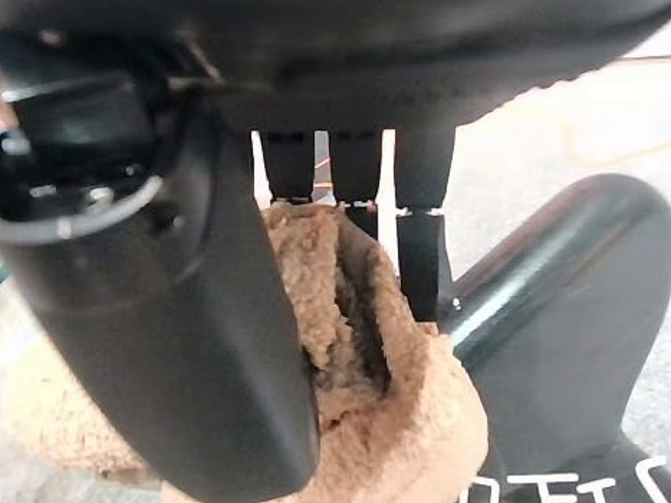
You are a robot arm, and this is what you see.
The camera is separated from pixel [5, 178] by 0.055 meters.
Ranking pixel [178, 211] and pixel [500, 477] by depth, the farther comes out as pixel [500, 477].
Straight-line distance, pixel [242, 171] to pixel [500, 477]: 0.127 meters.
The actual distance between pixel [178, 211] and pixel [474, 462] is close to 0.091 meters.
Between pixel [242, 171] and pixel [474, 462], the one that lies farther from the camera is pixel [474, 462].
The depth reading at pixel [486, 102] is 0.068 meters.
